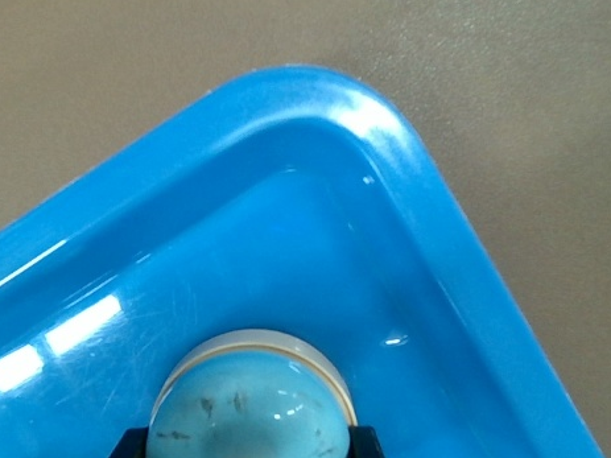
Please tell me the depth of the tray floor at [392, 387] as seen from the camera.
About 163 mm.
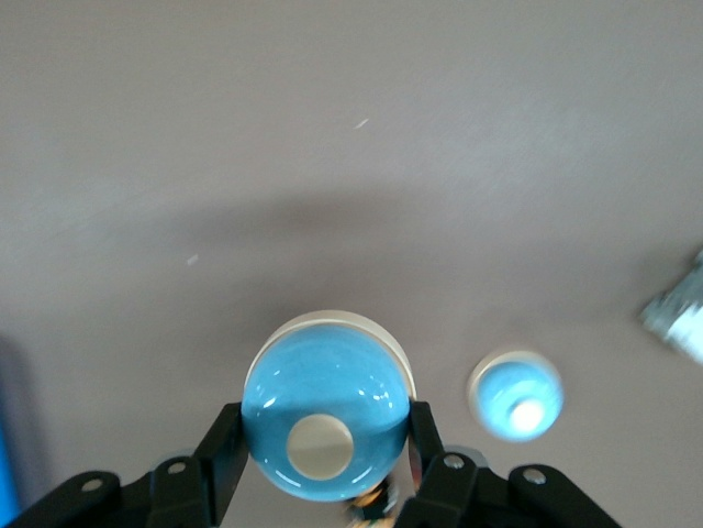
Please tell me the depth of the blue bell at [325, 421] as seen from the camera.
About 122 mm.
